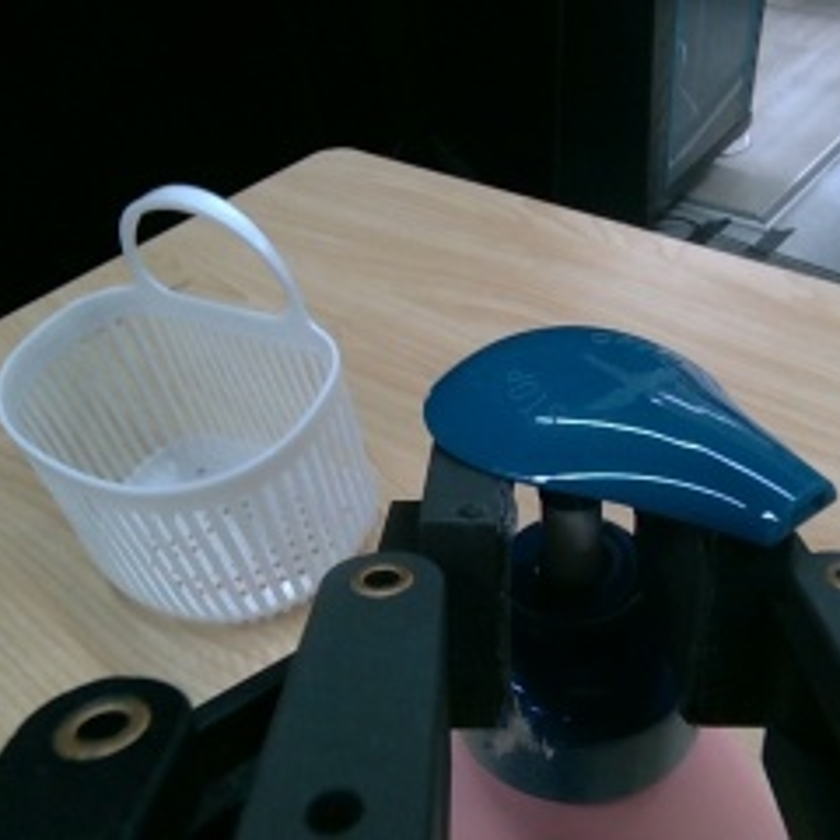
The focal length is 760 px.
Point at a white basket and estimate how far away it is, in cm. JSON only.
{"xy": [173, 393], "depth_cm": 34.8}
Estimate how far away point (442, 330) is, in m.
0.436
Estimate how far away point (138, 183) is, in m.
1.193
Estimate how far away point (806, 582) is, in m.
0.070
